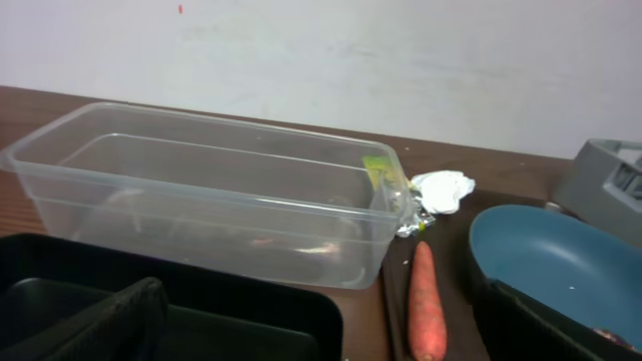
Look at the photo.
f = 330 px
Prompt: With fake shallow focus locked on the nearest part of the scene, which of the white tissue or the carrot would look crisper?
Response: the carrot

Prompt: If I nudge the white tissue horizontally to decrease its separation from the gripper, does it move left or right?
Response: left

Prompt: If the right side of the image is trimmed away right up to the gripper, is the white tissue removed?
Response: yes

Prompt: To close the horizontal gap between the carrot and the gripper by moving only the carrot, should it be shifted right or left?
Response: left

Prompt: Relative to the white tissue, does the carrot belong to the foreground or the background of the shot?
Response: the foreground

Prompt: Cropping in from just one edge, from which edge, bottom or top, would the carrot survive longer than the white tissue?
Response: top

